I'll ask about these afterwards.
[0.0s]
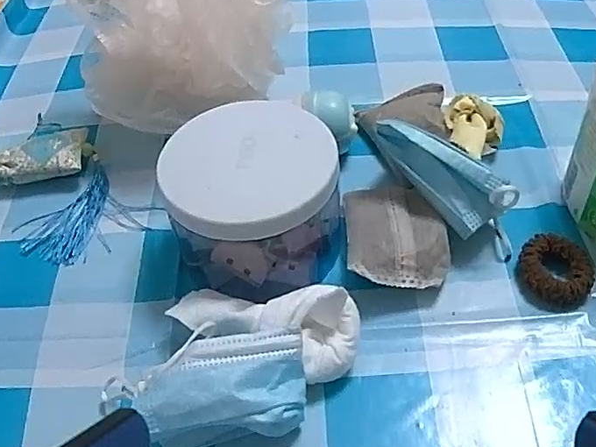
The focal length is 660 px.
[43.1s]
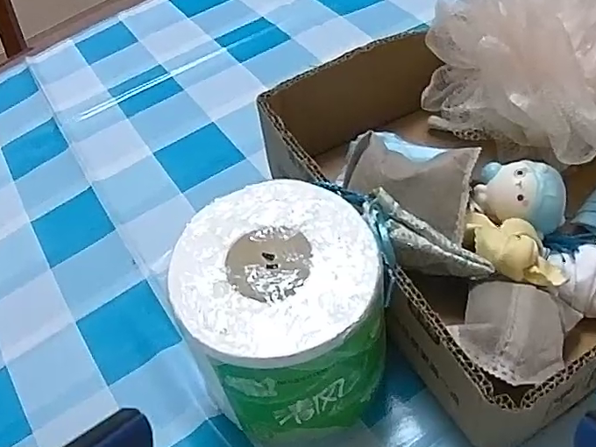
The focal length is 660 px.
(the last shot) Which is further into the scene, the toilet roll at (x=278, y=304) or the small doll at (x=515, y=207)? small doll
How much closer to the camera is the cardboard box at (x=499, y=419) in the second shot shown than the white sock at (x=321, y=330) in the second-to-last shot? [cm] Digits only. 4.6
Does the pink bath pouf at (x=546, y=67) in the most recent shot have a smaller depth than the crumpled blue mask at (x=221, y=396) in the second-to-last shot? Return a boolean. False
